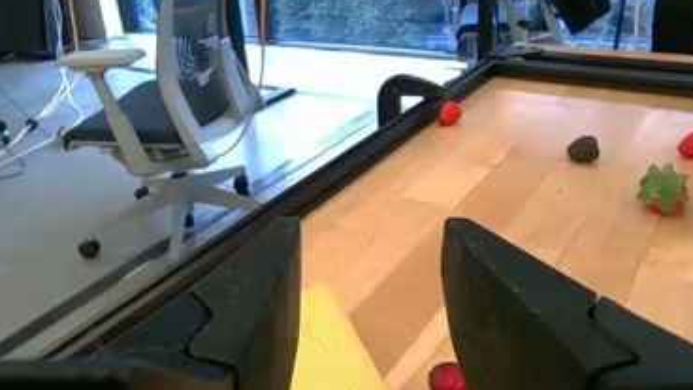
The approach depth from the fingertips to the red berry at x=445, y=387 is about 15.2 centimeters.
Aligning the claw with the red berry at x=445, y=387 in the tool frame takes 5.3 centimeters to the right and 17.0 centimeters down.
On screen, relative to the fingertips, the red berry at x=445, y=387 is lower.
